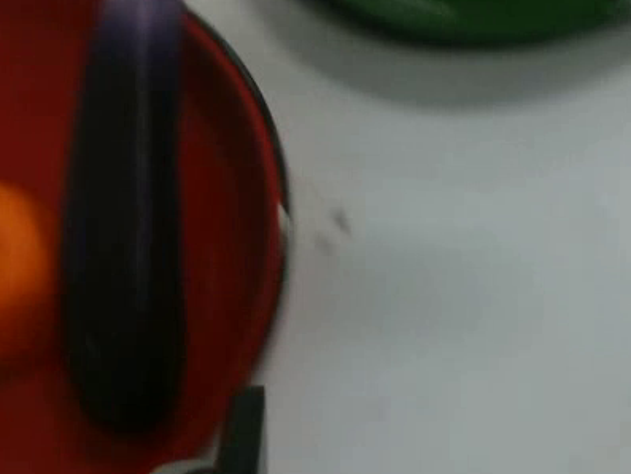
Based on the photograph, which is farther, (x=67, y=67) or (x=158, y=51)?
(x=67, y=67)

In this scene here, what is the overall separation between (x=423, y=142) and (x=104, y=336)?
5.85 inches

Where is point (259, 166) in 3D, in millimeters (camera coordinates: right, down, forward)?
(-21, -27, 370)

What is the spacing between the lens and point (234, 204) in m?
0.389

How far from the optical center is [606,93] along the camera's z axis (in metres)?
0.384

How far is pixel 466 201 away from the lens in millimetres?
380

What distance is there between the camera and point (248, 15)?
1.386 ft

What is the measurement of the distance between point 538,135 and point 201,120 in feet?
0.449

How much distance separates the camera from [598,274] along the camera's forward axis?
362mm

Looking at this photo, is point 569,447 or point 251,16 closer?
point 569,447

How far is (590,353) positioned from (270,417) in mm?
121

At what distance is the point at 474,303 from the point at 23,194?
0.179 m

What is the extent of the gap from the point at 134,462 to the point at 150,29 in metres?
0.163

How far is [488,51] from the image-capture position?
1.311 feet

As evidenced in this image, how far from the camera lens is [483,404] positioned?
35.4 cm

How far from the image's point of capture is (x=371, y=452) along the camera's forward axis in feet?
1.168

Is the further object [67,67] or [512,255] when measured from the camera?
[67,67]

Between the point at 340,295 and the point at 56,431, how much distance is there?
0.403 feet

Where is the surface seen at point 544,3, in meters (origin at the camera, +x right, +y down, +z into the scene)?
(0.093, -0.095, 0.393)

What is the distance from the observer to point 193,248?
1.278ft

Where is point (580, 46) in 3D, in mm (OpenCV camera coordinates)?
(108, -77, 392)
